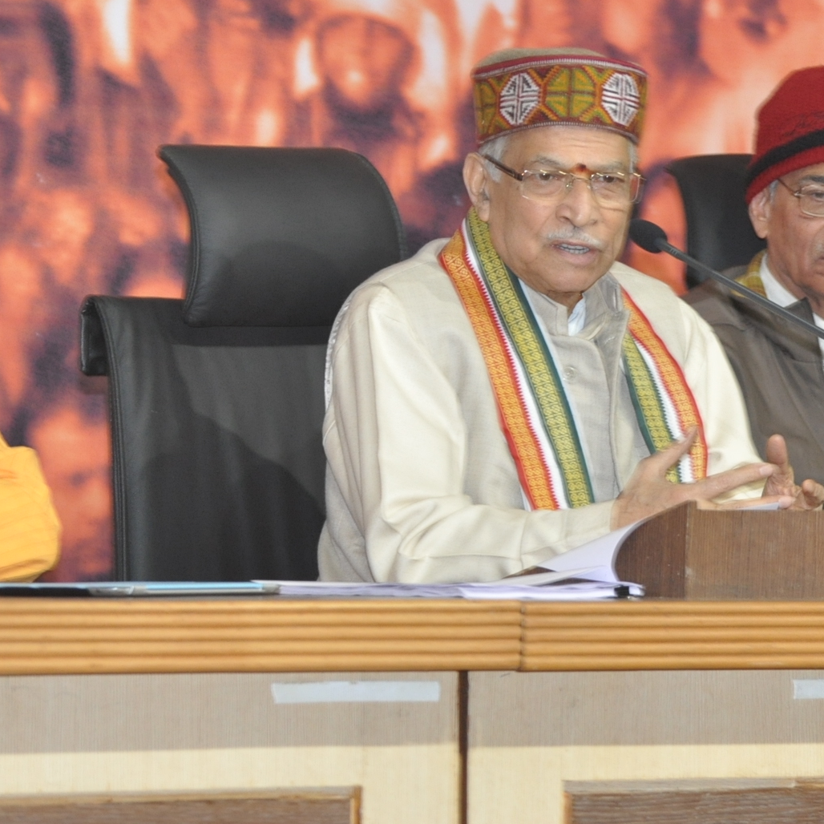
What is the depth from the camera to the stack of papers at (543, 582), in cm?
760.4
